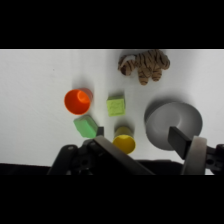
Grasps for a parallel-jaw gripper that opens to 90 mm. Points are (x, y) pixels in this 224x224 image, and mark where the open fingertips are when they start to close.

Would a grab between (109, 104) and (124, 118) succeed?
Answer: No

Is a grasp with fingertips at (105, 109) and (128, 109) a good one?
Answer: Yes

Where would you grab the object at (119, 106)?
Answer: [[105, 106], [127, 103]]

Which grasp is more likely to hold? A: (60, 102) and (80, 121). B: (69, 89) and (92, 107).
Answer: B

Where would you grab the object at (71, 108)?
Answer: [[70, 89], [89, 110]]

